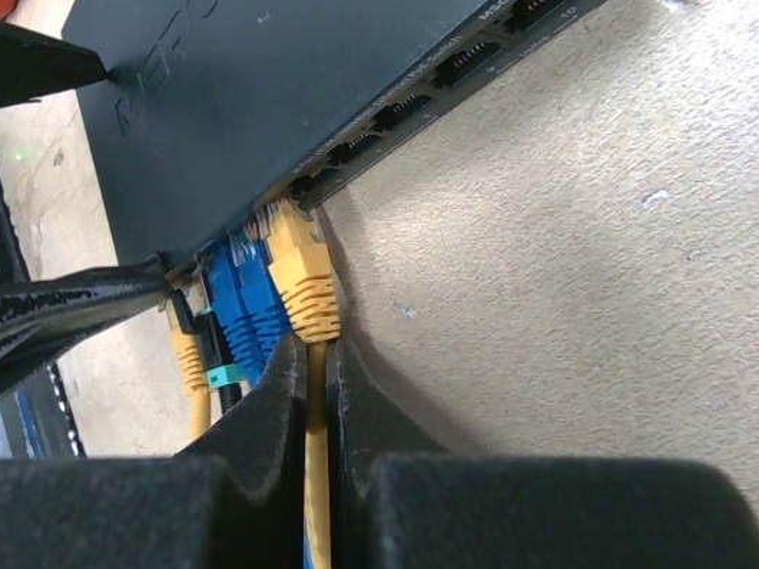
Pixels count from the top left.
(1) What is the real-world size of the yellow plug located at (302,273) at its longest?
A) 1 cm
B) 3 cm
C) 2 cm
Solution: B
